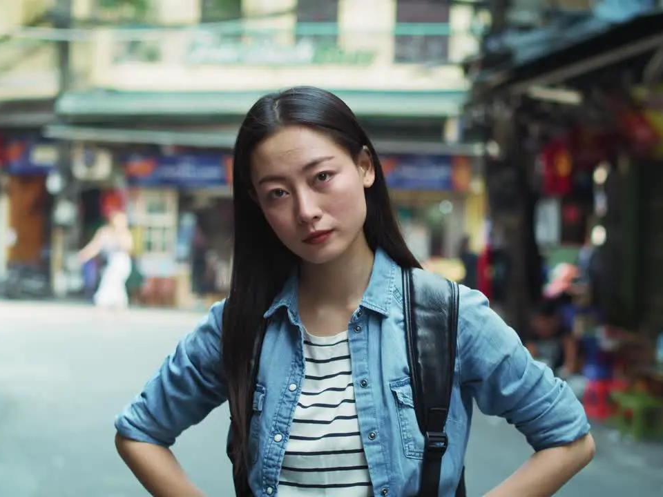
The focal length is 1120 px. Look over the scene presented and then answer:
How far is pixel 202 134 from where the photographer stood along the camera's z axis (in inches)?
840

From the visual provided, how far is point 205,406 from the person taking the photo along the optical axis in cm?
212

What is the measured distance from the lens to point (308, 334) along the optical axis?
6.57 ft

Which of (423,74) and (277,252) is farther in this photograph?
(423,74)

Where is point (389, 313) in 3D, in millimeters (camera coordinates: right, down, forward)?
(102, 115, 1968)

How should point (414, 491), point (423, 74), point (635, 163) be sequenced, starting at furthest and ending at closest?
point (423, 74), point (635, 163), point (414, 491)

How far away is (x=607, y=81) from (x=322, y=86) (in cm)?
1139

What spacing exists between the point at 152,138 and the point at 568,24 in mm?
11868

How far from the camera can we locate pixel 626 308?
12.3 meters

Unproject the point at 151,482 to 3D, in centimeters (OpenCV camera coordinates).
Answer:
(-33, 44, 208)

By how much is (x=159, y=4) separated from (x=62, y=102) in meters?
2.72

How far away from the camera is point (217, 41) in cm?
2142

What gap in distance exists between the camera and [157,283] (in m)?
20.9

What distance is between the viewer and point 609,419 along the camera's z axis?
9456 mm

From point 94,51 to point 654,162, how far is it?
513 inches

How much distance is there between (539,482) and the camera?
1939 mm

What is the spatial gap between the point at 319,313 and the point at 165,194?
19.8 metres

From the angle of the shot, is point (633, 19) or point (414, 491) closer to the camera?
point (414, 491)

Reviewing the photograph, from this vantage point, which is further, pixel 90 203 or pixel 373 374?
pixel 90 203

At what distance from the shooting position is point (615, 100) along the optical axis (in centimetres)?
1061

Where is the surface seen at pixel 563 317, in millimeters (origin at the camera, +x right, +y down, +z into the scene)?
(2462, 738, 11806)

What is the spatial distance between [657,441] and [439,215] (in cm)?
1228

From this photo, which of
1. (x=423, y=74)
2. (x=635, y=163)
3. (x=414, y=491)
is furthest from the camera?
(x=423, y=74)
